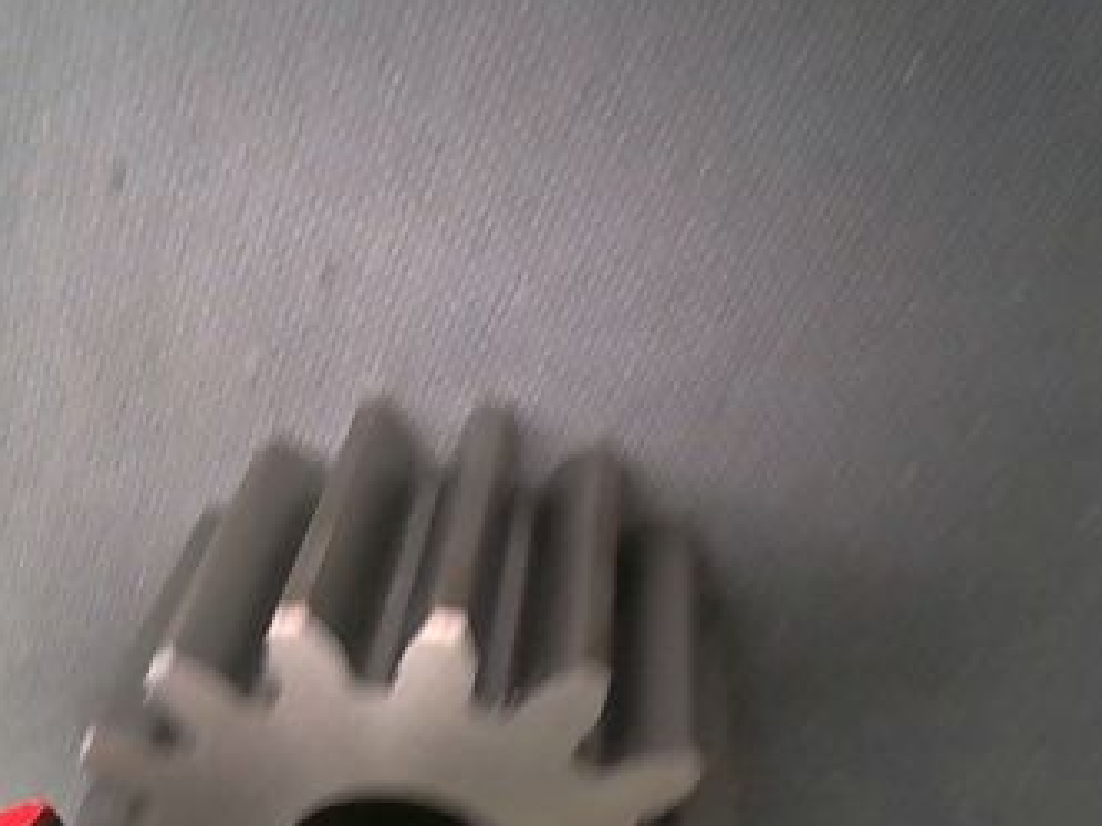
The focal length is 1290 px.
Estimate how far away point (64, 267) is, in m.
0.084
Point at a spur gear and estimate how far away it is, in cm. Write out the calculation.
Pixel: (409, 764)
Opposite edges: (100, 723), (711, 742)
Apparent span = sqrt((711 - 100)^2 + (742 - 723)^2) = 611 px
Physical span: about 3.7 cm
Depth = focal length * physical span / apparent span = 1290 * 3.7 / 611 = 7.8 cm
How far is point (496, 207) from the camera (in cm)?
8.1
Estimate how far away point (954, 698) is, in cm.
10.1
